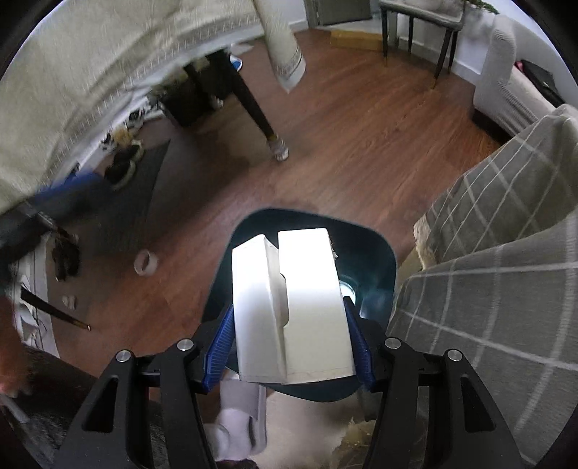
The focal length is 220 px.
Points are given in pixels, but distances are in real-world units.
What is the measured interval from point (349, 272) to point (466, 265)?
1.263 ft

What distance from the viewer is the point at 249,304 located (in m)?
0.097

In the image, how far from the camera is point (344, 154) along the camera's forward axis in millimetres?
664

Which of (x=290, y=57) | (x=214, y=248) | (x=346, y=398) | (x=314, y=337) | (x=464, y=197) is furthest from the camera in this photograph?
(x=214, y=248)

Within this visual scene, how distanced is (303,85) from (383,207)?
0.730m

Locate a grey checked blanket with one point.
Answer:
[488, 271]

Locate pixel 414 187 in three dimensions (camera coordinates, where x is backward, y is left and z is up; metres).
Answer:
(-0.582, -0.381, 0.172)

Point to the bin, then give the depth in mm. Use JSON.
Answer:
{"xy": [376, 260], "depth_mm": 305}

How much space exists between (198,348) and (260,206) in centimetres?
59.7

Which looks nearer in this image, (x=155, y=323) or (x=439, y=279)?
(x=439, y=279)

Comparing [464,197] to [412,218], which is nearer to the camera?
[464,197]

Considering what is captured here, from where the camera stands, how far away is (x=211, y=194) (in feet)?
2.304

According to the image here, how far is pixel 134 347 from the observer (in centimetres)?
56.9

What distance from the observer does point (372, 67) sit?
0.860 meters

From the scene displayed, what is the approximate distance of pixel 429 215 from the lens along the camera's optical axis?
295mm

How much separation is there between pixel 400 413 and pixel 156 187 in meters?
0.980

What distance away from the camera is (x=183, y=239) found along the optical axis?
26.10 inches

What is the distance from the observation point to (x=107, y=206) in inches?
32.97

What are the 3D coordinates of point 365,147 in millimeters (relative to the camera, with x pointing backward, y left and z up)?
(-660, -257, 320)

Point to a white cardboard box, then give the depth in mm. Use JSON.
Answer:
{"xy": [311, 289], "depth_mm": 98}
